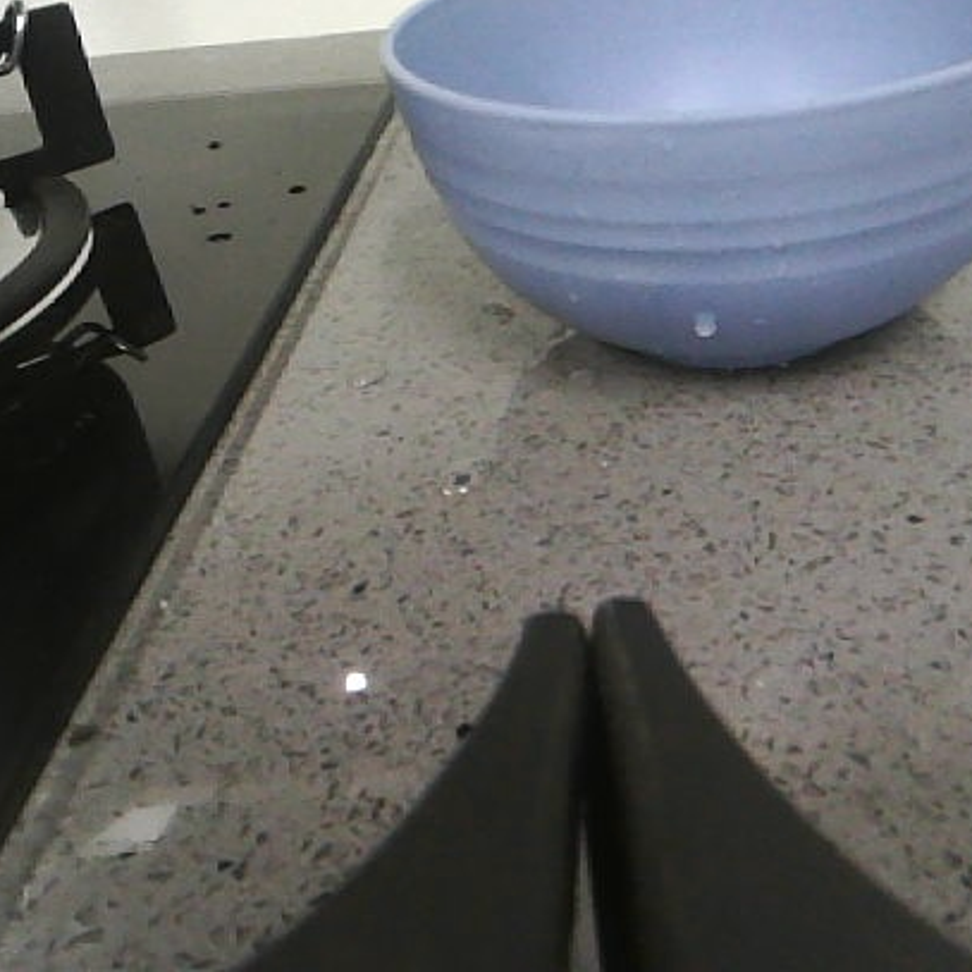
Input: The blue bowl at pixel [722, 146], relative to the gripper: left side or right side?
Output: right
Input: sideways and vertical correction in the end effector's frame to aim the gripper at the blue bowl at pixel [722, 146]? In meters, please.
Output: right: 0.022; up: 0.038
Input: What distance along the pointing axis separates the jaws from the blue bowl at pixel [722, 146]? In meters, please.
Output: 0.095
